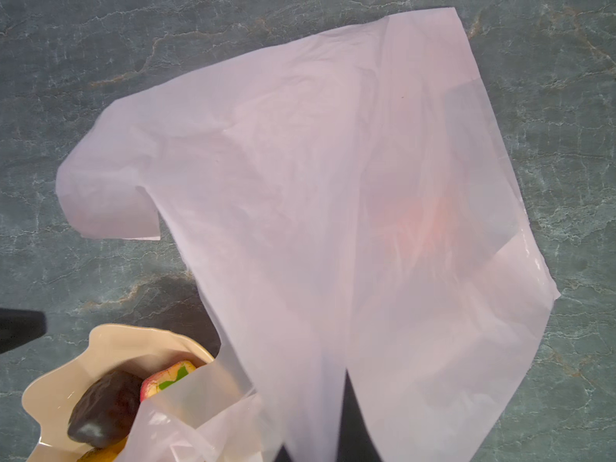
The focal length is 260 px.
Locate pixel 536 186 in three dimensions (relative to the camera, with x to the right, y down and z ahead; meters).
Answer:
(0.248, -0.045, 0.263)

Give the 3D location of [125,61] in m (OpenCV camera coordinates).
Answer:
(-0.233, -0.204, 0.344)

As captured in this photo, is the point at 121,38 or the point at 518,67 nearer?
the point at 518,67

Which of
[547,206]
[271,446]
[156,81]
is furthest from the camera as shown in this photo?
[156,81]

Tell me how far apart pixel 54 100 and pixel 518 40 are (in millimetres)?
575

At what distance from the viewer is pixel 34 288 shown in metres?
0.351

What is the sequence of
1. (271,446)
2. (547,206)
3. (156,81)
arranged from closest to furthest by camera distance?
(271,446) < (547,206) < (156,81)

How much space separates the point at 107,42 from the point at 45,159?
16.3 centimetres

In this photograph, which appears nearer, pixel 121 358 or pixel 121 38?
pixel 121 358

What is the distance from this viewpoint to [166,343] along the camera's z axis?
0.270 m

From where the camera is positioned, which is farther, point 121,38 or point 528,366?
point 121,38

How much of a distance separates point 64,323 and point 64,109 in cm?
25.4

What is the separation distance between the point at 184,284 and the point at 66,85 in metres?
0.293

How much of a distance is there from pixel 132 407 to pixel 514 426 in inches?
15.58

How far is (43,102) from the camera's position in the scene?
0.360 meters

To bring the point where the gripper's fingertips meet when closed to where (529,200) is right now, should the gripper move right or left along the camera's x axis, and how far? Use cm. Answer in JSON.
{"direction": "right", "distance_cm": 23.3}

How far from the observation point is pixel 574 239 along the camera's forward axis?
0.256 metres

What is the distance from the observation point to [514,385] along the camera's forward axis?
26.3cm

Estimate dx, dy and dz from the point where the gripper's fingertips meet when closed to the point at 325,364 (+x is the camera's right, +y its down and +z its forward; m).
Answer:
(0.008, 0.049, 0.109)

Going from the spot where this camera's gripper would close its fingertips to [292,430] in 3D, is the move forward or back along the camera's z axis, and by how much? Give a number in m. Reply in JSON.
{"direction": "back", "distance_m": 0.031}

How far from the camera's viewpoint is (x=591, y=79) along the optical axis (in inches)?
10.15

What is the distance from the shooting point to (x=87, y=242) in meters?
0.343

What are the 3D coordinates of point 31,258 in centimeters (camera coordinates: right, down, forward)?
(-35.1, 3.2, 35.4)

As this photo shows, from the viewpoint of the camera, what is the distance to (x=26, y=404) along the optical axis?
27.6cm

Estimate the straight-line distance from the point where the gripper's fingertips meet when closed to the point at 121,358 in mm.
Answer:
286

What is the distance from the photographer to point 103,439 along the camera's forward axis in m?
0.265

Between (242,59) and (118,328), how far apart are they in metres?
0.307
